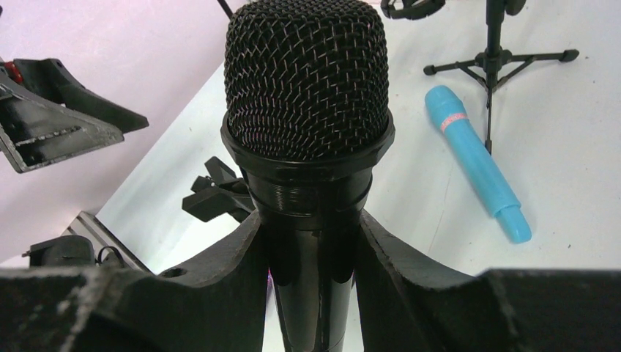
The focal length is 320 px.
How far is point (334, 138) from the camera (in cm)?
7.8
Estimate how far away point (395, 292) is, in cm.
6.4
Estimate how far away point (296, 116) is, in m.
0.076
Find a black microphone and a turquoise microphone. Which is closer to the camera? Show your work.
Black microphone: at (309, 127), depth ~ 7.7 cm
Turquoise microphone: at (445, 105), depth ~ 42.4 cm
Depths: 7.7 < 42.4
Answer: black microphone
